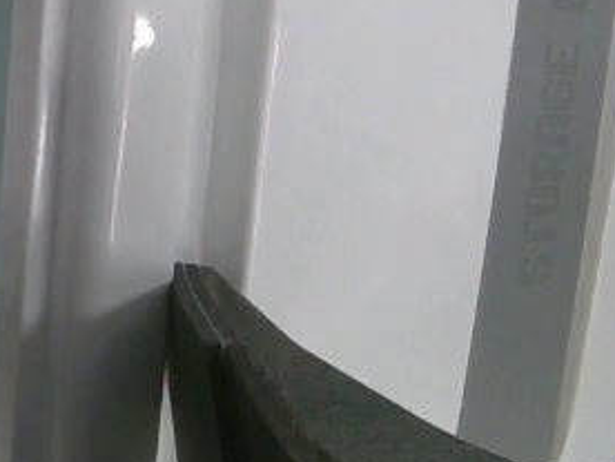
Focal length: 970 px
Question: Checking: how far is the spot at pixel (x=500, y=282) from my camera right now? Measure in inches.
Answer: around 7.7 in

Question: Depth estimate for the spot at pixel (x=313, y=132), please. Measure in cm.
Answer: around 15.2 cm

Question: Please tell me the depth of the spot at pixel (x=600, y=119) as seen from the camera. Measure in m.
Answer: around 0.207 m

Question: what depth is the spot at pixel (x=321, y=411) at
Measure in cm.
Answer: around 9.2 cm

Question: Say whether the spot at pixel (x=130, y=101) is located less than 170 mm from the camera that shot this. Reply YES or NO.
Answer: YES

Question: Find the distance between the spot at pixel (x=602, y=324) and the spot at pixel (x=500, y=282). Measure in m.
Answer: around 0.039 m

